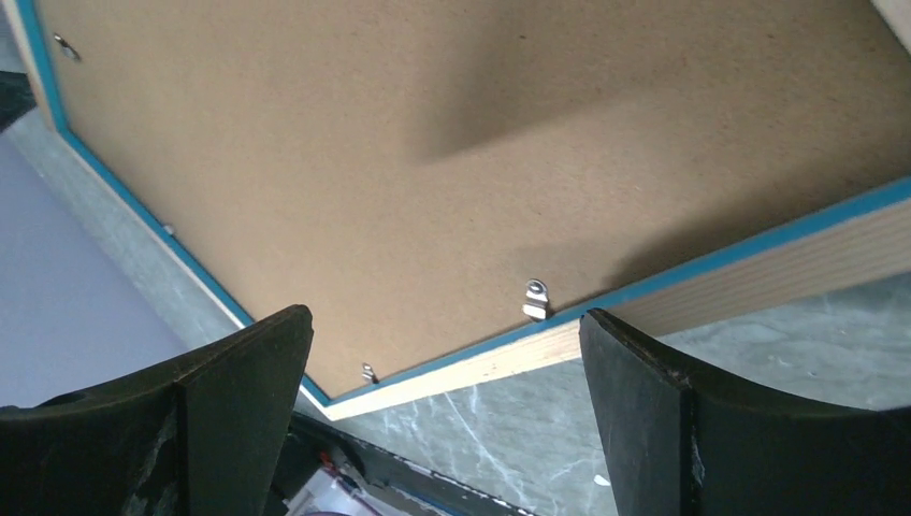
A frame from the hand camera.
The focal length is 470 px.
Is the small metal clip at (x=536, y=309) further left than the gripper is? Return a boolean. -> false
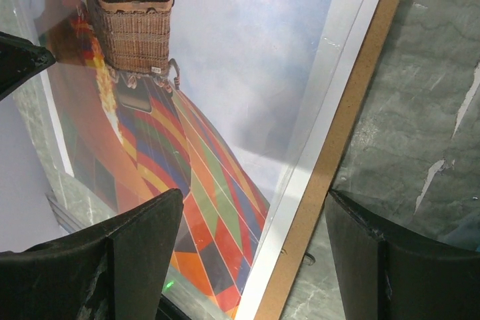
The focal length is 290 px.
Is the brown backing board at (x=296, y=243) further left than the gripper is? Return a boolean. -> false
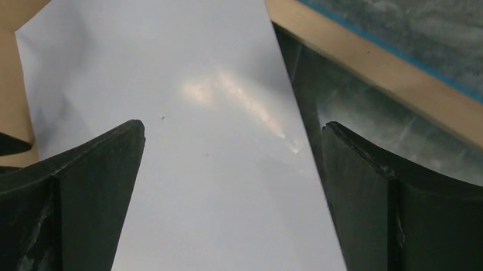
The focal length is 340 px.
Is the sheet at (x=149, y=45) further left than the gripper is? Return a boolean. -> true
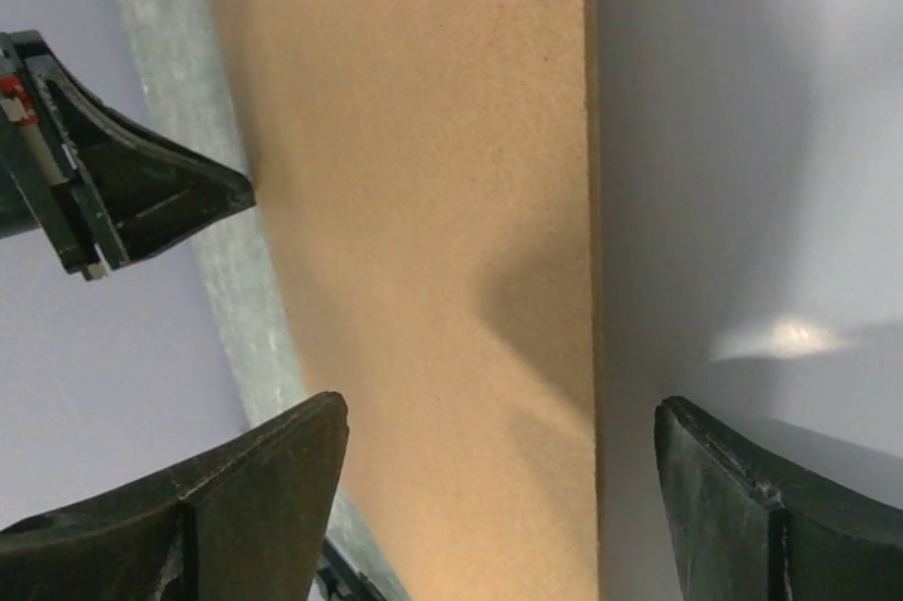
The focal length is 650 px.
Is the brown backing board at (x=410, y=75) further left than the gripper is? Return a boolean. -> true
